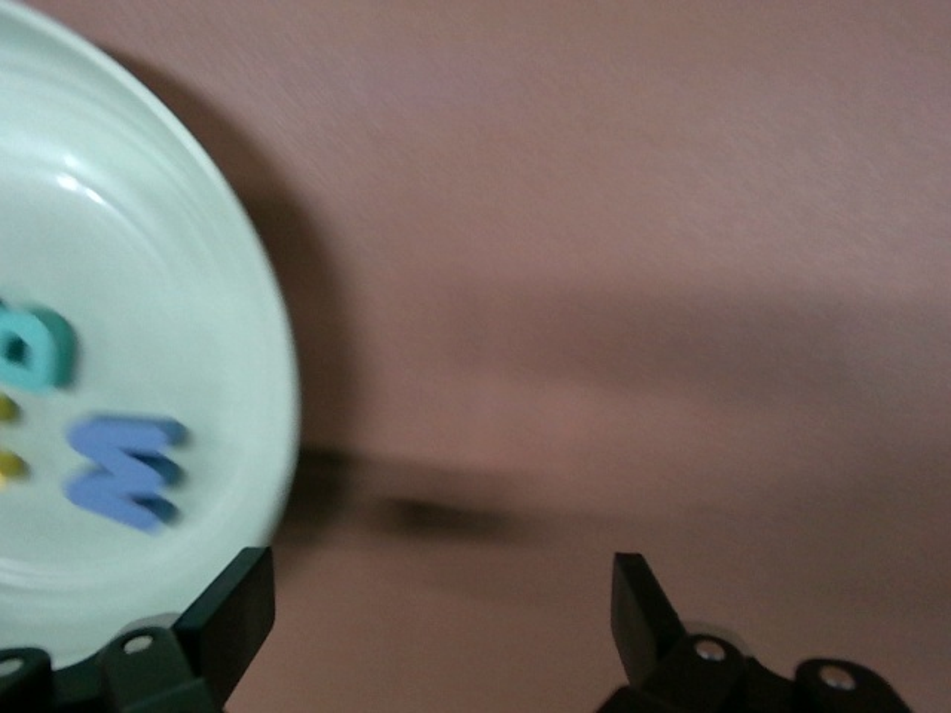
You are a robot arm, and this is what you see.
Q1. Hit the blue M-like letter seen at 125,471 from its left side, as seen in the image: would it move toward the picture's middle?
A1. yes

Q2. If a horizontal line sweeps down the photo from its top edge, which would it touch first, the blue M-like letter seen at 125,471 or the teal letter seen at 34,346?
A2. the teal letter

